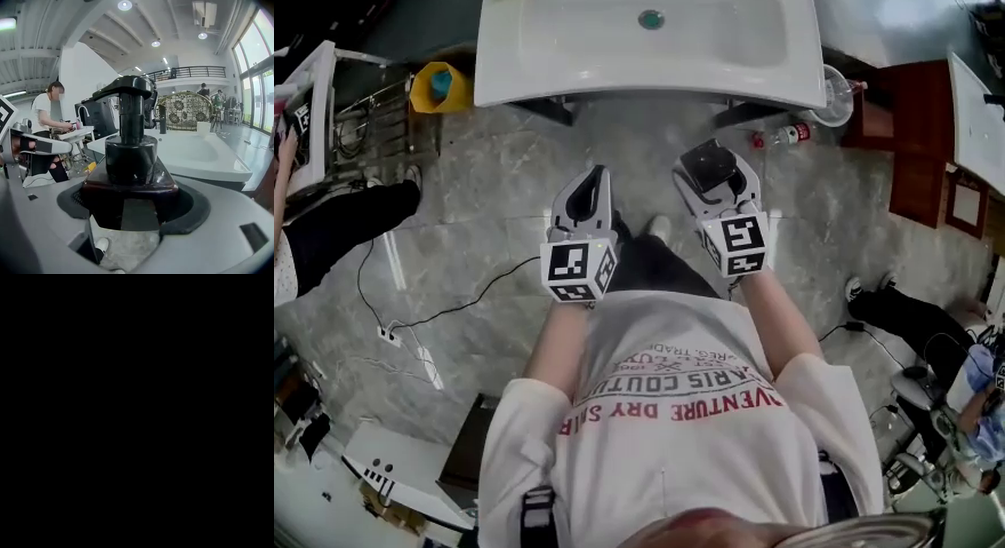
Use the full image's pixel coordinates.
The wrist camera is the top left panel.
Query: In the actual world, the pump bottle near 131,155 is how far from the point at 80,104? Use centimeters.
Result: Roughly 203.7 centimeters.
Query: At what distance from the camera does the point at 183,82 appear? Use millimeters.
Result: Approximately 4108 millimeters.
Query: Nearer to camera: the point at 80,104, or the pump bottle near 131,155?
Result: That's the pump bottle near 131,155.
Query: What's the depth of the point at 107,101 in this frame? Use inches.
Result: The camera is 62.2 inches from the point at 107,101.
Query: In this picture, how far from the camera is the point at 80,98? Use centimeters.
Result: Close to 199.1 centimeters.
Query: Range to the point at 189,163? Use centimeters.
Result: Looks like 21.4 centimeters.
